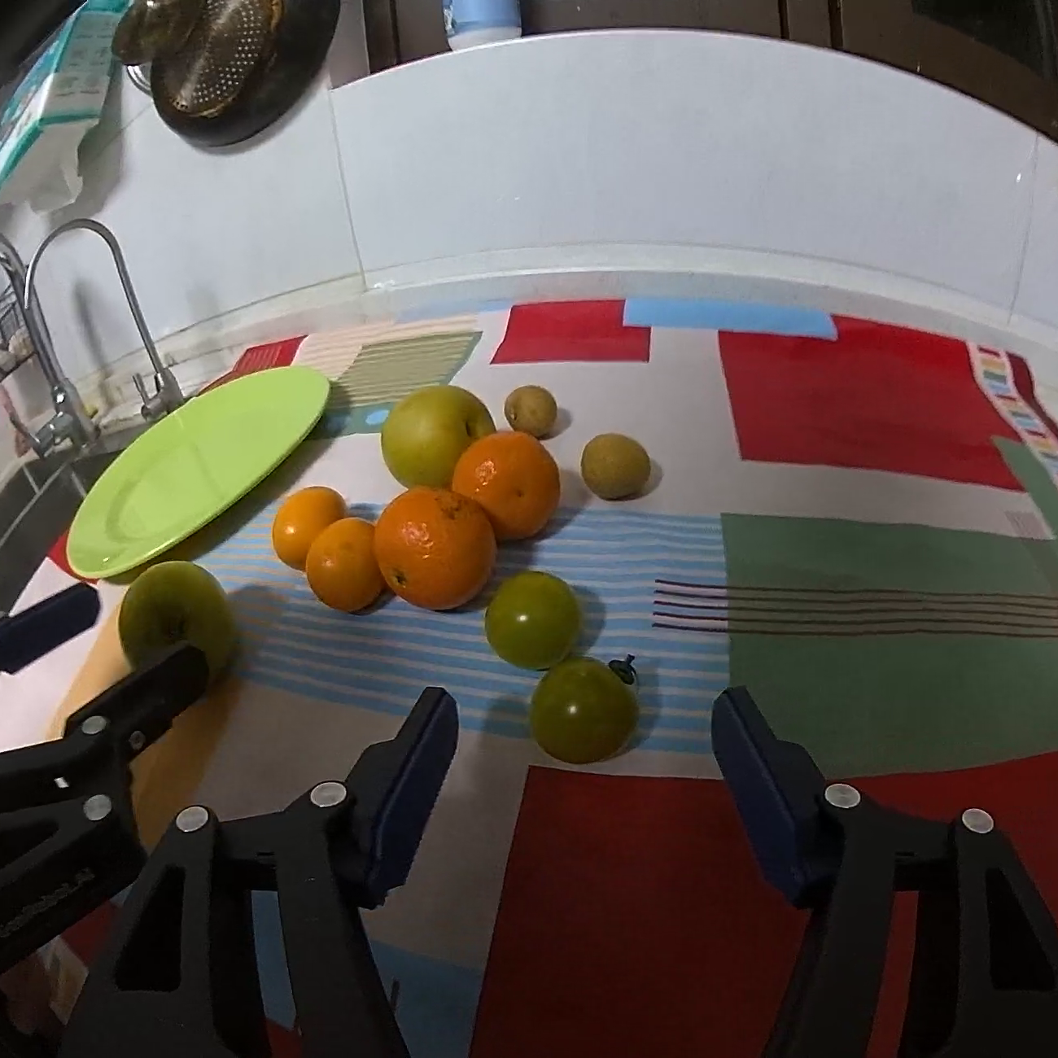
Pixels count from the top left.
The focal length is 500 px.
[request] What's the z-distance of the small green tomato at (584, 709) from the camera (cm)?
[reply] about 12.0cm
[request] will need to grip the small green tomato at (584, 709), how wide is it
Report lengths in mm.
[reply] about 28mm
